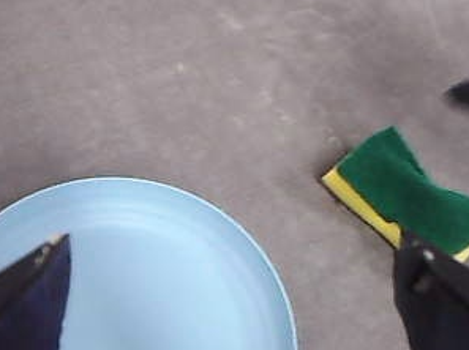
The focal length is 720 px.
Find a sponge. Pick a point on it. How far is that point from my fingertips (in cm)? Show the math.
Where the fingertips would meet: pixel (232, 257), depth: about 13.3 cm
Sponge: pixel (381, 182), depth: about 50.0 cm
Ahead = object depth - fingertip depth = 50.0 - 13.3 = 36.7 cm
Right of the fingertips: about 10.3 cm
Down from the fingertips: about 2.1 cm
Distance = sqrt(ahead^2 + right^2 + down^2) = sqrt(36.7^2 + 10.3^2 + 2.1^2) = 38.2 cm
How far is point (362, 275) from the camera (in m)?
0.484
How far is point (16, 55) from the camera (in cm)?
54.3
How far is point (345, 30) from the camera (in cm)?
65.2
